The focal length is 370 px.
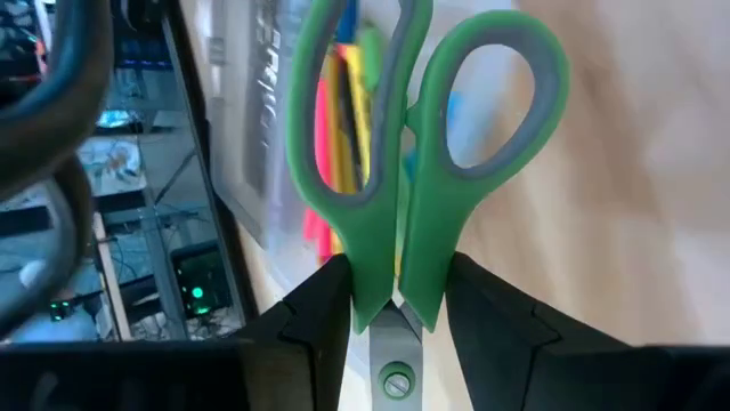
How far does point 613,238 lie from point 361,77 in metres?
0.14

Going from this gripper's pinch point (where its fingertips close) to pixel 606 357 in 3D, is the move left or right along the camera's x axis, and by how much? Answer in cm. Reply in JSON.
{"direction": "right", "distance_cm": 1.9}

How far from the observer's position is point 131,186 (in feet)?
11.37

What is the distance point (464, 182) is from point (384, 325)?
0.155 feet

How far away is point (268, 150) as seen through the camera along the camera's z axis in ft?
1.08

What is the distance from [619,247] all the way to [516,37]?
0.307ft

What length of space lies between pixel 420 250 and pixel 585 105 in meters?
0.09

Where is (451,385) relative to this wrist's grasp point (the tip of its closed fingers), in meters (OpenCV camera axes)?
(0.040, 0.086, 0.111)

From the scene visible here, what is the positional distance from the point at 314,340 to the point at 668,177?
0.434 feet

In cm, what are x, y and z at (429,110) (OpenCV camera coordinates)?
(1.6, -2.5, 9.3)

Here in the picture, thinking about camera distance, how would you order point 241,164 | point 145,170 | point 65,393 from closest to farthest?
point 65,393 → point 241,164 → point 145,170

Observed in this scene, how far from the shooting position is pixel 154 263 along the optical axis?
265.1cm

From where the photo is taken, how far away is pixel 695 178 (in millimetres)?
119

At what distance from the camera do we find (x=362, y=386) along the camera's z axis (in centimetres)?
29.7

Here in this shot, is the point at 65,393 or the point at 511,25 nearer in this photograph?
the point at 65,393

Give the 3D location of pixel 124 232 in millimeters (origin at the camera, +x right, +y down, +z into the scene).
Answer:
(-1875, 177, 2829)

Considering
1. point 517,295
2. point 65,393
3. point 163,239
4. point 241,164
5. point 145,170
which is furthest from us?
point 145,170

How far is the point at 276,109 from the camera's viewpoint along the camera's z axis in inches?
11.94

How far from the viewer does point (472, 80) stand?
16.5 cm

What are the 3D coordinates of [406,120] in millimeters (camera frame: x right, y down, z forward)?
(10, -24, 98)

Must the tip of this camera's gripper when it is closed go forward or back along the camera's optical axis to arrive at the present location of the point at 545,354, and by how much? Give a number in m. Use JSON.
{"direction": "back", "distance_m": 0.053}

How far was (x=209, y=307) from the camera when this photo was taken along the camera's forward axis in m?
2.64

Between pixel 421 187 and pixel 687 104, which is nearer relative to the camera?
pixel 421 187

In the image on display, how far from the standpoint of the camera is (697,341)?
0.13m

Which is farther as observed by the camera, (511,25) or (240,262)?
(240,262)

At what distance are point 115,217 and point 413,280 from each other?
11.014 feet

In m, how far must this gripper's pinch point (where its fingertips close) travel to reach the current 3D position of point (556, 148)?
0.09
